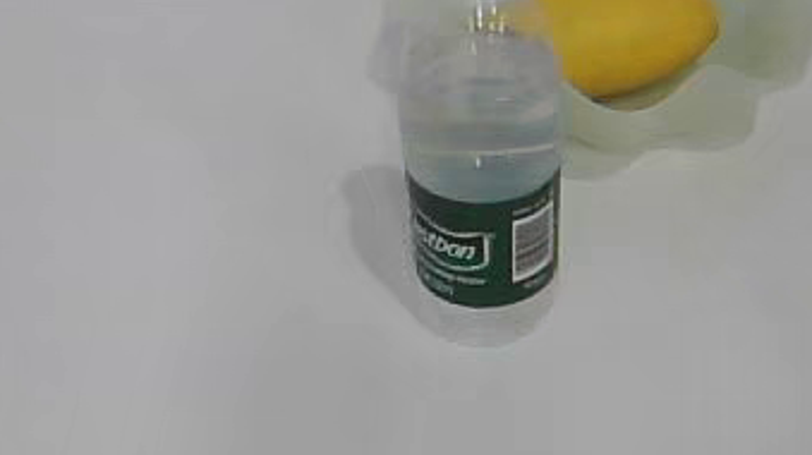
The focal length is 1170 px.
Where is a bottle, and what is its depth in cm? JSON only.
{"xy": [480, 96], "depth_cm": 39.5}
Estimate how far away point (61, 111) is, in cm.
57.2
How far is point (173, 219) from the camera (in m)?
0.519
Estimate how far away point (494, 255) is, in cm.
42.9
